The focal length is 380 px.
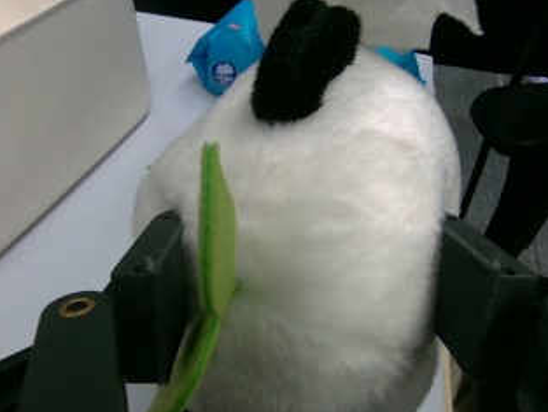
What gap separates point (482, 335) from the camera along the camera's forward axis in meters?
0.07

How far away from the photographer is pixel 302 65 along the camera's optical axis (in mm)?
101

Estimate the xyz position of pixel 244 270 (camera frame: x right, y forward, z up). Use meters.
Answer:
(-0.006, 0.083, -0.014)

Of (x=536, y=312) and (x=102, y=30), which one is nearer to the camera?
(x=536, y=312)

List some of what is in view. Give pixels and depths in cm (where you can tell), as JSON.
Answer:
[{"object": "flat green felt leaf", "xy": [214, 232]}, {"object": "black ear", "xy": [303, 58], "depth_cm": 10.1}]

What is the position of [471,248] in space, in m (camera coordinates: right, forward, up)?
(0.041, 0.078, -0.009)

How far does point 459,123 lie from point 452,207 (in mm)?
1574

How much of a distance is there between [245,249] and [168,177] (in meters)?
0.03

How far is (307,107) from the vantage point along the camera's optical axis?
8.4cm

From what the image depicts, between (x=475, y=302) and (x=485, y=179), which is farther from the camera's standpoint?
(x=485, y=179)

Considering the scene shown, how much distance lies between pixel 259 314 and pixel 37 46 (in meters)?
0.26

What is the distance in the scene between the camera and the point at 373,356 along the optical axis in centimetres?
8.1

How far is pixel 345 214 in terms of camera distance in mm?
79

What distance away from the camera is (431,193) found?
0.287ft

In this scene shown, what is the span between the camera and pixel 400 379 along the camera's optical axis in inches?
3.32

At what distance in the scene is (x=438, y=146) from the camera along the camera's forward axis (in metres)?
0.09

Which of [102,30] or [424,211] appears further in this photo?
[102,30]

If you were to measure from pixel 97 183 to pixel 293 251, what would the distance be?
31.6 cm
